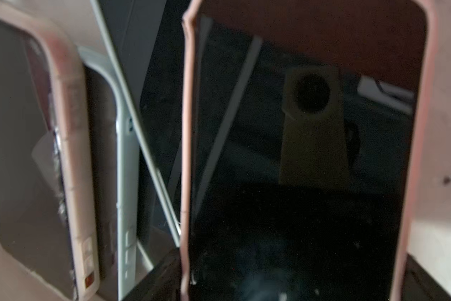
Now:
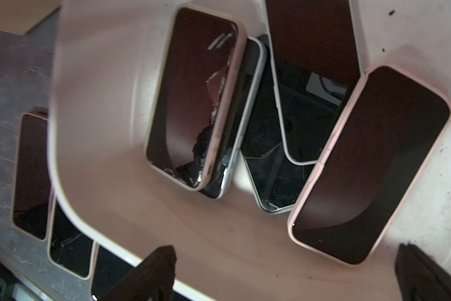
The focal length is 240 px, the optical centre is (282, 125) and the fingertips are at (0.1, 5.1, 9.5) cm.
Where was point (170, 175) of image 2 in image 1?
[42, 279]
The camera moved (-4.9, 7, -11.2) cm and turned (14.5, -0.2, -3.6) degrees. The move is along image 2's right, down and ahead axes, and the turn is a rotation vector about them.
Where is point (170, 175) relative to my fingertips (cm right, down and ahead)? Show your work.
In image 1: (42, 279)
Lens distortion: small
Without the rotation = (42, 279) rotated by (-14.5, 0.2, 3.6) degrees = (-24, 362)
Shift in x = -24 − 170 = -194 px
Pixels from centre = -24 − 282 = -306 px
Depth = (focal length × move right − pixels from centre × move ahead) / shift = (240 × (-4.9) − (-306) × (-11.2)) / (-194) = (-1176 − 3427.2) / (-194) = -4603.2 / (-194) = 23.7 cm
Right of the camera ≈ -11.1 cm
Down from the camera ≈ 4.6 cm
Offset = (right, down, depth) − fingertips = (-11.1, 4.6, 23.7) − (0.1, 5.1, 9.5) = (-11.2, -0.5, 14.2) cm
Would the fingertips close on that exact spot? no
